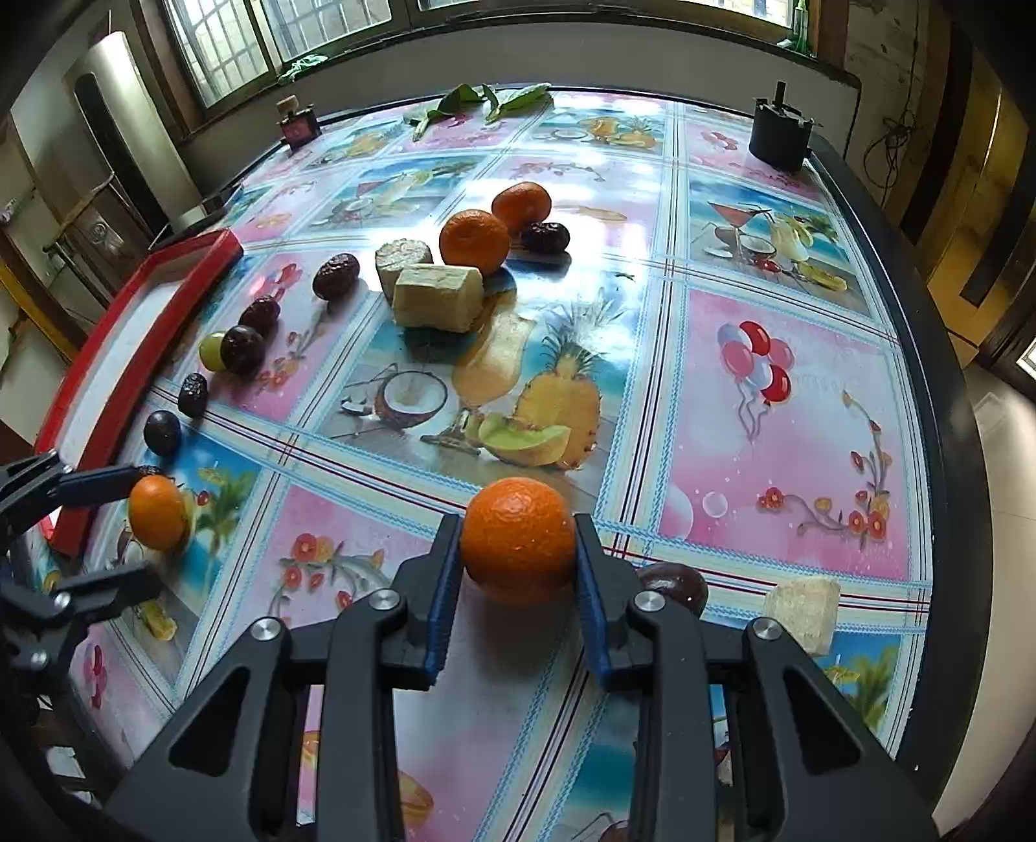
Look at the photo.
If the dimpled orange @ (518, 541) were slid straight toward the pale chunk, would it move right or left across the image? Answer in JSON.
Answer:
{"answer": "right"}
A hand reaching in from which edge of the photo is more likely to knock the pale chunk, right or left? Answer in JSON.
Answer:
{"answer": "right"}
